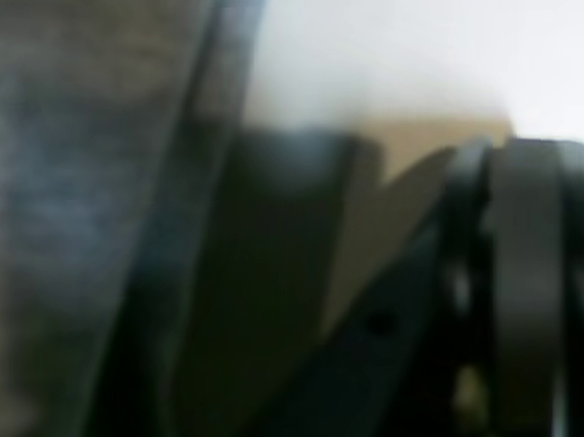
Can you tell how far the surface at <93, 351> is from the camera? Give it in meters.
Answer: About 0.137 m
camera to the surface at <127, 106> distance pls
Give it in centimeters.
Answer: About 13.1 cm
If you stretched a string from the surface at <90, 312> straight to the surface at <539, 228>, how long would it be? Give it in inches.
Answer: About 2.9 in
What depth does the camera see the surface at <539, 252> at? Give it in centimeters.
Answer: About 8.8 cm
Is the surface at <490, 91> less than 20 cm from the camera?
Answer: Yes
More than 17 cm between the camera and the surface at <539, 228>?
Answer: No
